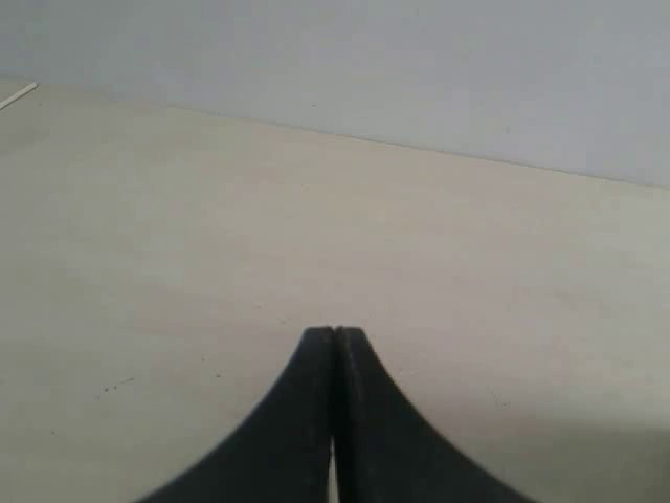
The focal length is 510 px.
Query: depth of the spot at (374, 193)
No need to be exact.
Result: ~56 cm.
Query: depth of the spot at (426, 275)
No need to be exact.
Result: ~46 cm.
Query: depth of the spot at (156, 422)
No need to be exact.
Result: ~30 cm.
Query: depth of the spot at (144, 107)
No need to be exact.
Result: ~65 cm.
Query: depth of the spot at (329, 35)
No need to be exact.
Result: ~61 cm.
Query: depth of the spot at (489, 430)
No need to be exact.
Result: ~33 cm.
